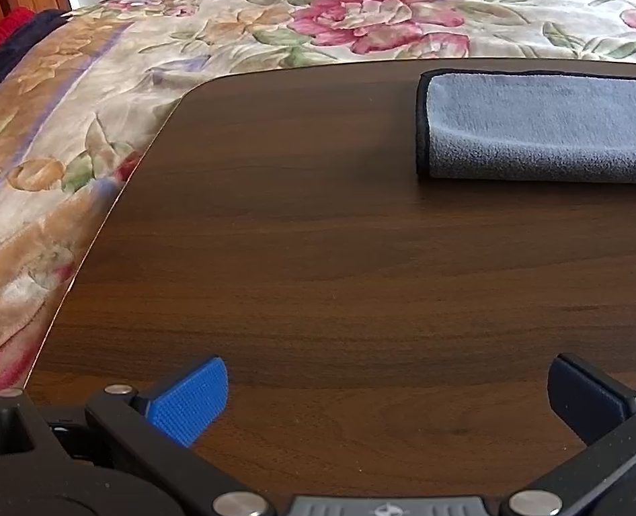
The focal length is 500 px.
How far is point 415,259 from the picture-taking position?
305 millimetres

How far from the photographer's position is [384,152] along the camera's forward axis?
38.9 centimetres

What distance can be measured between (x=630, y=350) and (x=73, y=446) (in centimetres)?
25.9

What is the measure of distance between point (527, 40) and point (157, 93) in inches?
18.73

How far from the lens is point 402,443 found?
223 mm

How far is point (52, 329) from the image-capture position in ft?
1.024

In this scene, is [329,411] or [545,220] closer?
[329,411]

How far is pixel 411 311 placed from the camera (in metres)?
0.277

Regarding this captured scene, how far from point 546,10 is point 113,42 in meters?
0.676

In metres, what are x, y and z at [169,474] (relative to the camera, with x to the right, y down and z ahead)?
(-0.024, 0.033, 0.071)

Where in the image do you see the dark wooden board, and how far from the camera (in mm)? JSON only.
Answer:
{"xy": [386, 287], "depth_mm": 293}

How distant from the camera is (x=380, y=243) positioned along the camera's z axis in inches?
12.55

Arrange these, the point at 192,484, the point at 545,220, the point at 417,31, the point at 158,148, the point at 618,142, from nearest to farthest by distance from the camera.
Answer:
the point at 192,484, the point at 545,220, the point at 618,142, the point at 158,148, the point at 417,31

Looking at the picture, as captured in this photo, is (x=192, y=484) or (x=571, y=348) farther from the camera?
(x=571, y=348)

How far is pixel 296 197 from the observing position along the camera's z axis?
0.367 meters

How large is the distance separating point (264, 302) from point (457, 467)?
0.488 feet

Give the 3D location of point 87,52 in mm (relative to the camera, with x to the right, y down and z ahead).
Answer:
(-374, -314, 682)

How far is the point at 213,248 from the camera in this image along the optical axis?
341 millimetres
